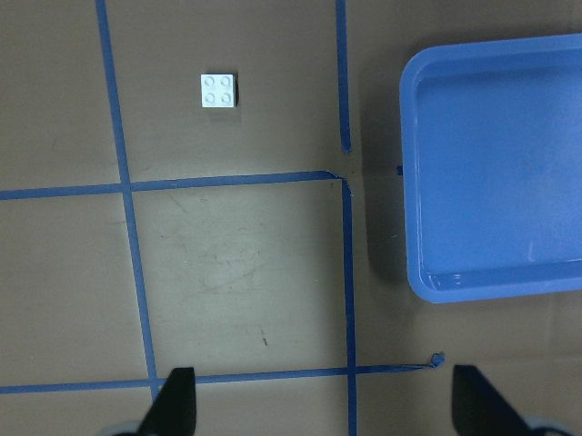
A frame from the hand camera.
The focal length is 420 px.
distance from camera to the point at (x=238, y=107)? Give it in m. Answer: The camera is 0.448 m from the point at (x=238, y=107).
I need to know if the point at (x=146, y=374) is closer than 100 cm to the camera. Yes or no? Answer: Yes.
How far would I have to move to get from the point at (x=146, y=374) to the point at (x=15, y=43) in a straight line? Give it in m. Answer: ~0.393 m
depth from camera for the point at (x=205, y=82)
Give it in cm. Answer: About 42.6 cm from the camera.
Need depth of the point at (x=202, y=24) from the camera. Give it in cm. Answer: The camera is 42.9 cm from the point at (x=202, y=24).
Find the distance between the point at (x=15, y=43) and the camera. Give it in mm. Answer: Maybe 429 mm.
